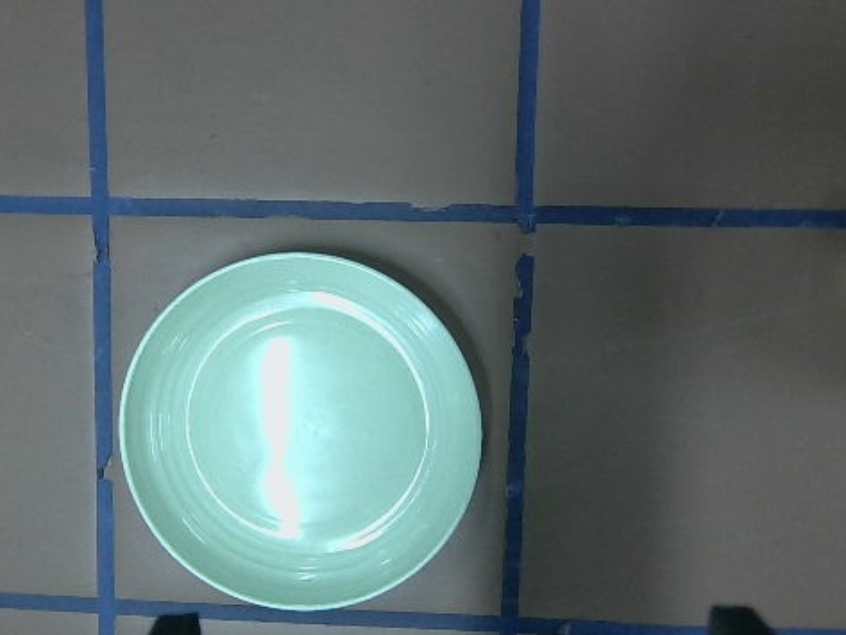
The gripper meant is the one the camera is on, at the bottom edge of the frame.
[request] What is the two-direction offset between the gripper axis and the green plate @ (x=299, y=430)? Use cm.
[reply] In gripper coordinates, pointing the fingers straight at the green plate @ (x=299, y=430) calls for a shift of 6.2 centimeters left and 3.4 centimeters down.
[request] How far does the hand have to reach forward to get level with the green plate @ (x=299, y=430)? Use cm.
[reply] To be level with the green plate @ (x=299, y=430), the gripper must still advance 31.9 centimeters.
